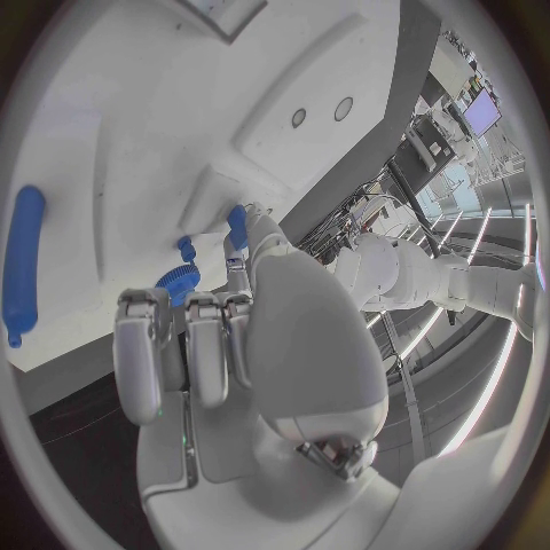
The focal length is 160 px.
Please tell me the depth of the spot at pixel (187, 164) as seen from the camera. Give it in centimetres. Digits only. 7.5
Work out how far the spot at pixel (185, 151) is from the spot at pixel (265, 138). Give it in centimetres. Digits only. 5.2
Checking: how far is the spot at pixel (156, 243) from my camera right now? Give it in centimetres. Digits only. 10.6
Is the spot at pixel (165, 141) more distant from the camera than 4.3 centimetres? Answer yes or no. Yes
